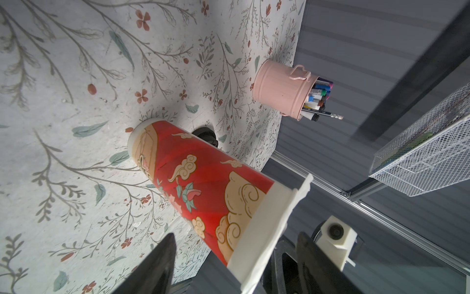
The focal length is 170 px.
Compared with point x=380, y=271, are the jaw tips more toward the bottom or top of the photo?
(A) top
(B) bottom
A
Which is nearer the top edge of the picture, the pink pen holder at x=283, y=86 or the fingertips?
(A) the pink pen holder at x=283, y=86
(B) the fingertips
A
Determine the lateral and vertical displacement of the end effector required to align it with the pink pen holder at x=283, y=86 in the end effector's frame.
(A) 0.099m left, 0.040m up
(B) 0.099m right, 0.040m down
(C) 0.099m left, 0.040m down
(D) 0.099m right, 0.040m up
D
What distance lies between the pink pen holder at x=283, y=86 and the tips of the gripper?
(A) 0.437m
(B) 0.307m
B
